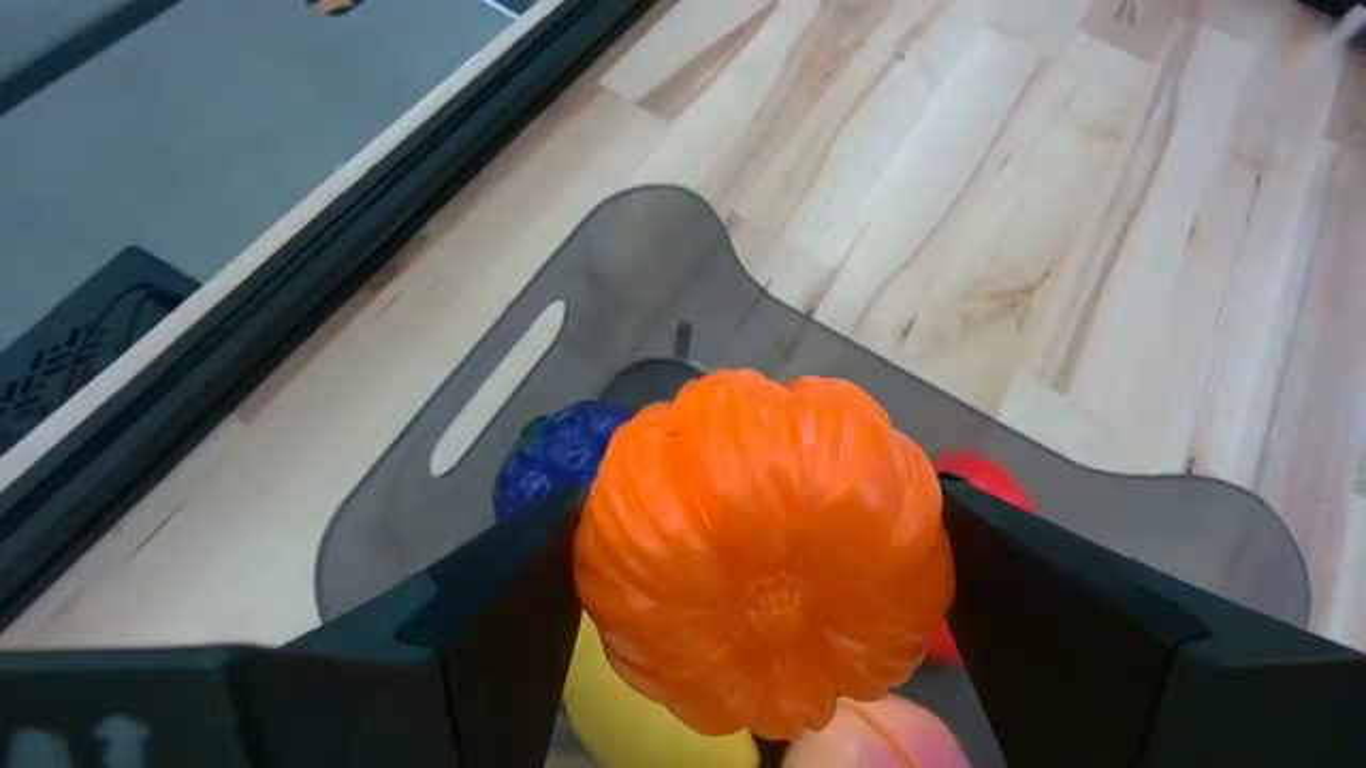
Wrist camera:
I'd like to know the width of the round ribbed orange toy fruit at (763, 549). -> Somewhere near 0.046 m.
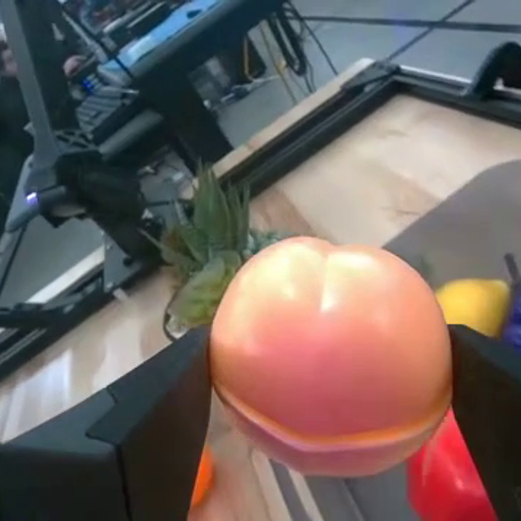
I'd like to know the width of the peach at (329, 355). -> Somewhere near 0.048 m.
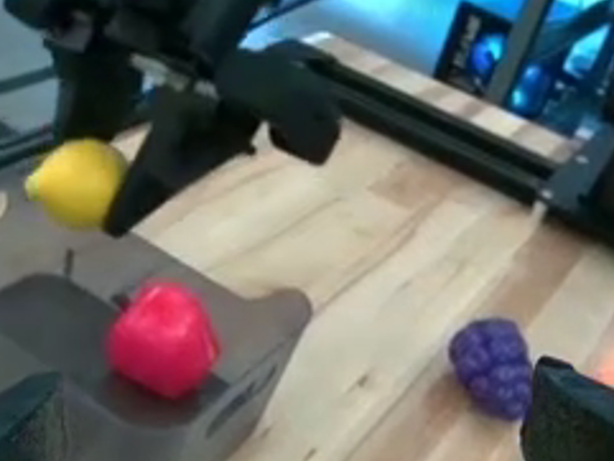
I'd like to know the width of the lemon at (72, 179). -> Somewhere near 0.038 m.
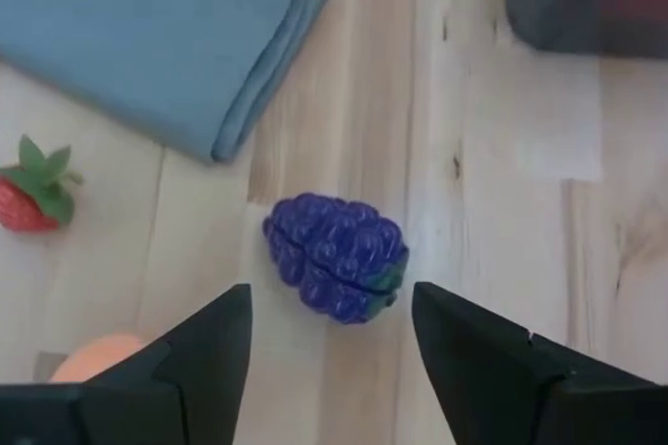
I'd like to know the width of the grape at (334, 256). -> Somewhere near 0.063 m.
